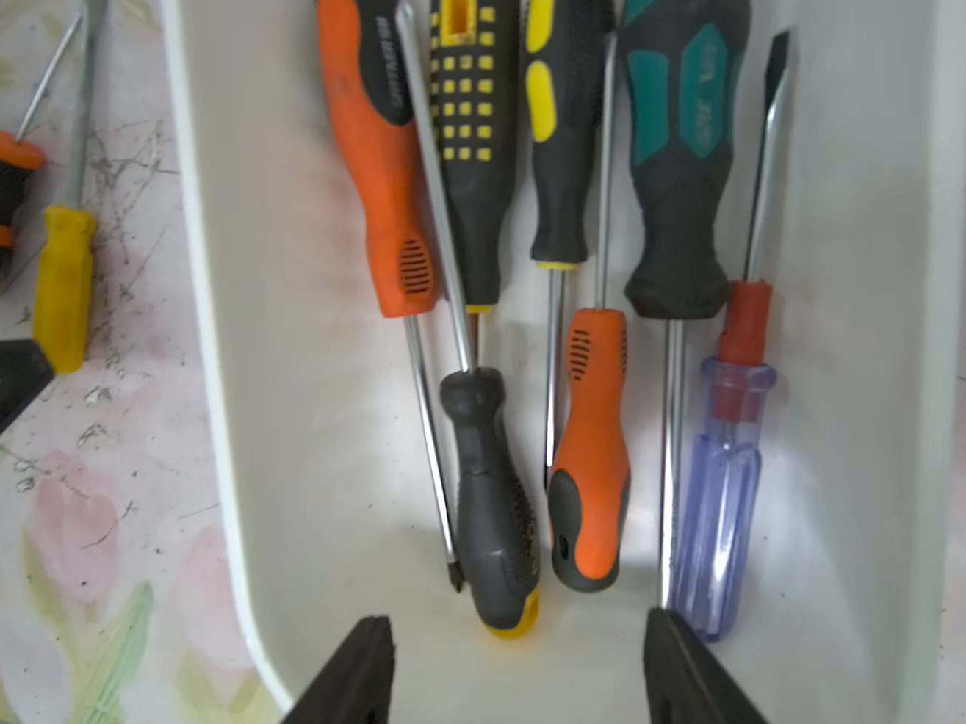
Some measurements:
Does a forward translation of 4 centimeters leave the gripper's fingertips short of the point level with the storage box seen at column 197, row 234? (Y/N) Y.
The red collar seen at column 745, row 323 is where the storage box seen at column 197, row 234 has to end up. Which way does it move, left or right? Right.
